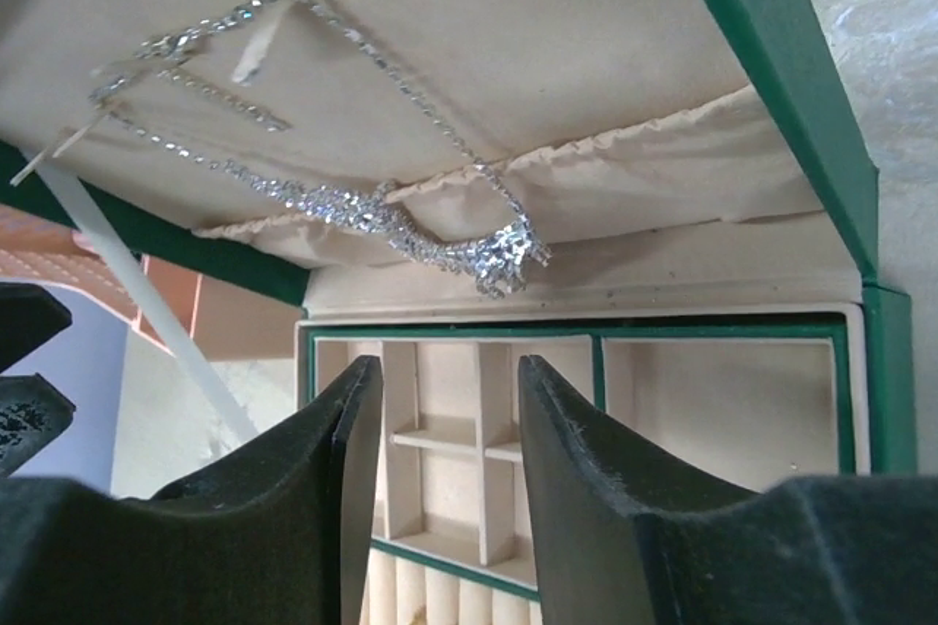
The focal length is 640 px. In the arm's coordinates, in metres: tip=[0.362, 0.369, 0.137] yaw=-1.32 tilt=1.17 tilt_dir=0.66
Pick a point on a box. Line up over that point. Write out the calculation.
Box: at (623, 59)
Spot straight below the gripper: (592, 368)
Error right in the picture: about 0.051 m
Error up in the picture: about 0.056 m
Picture right, in the arm's axes = (cos(yaw), sin(yaw)) = (cos(-1.32), sin(-1.32)) = (0.248, -0.969)
Picture up, in the arm's axes = (-sin(yaw), cos(yaw)) = (0.969, 0.248)
Move = error right * picture right + error up * picture up = 0.051 * (0.248, -0.969) + 0.056 * (0.969, 0.248) = (0.067, -0.036) m
New position = tip + move = (0.362, 0.369) + (0.067, -0.036) = (0.429, 0.333) m
Length of the move = sqrt(0.067^2 + (-0.036)^2) = 0.076 m
Lined up already (within 0.02 m)? 0.076 >= 0.02, so no
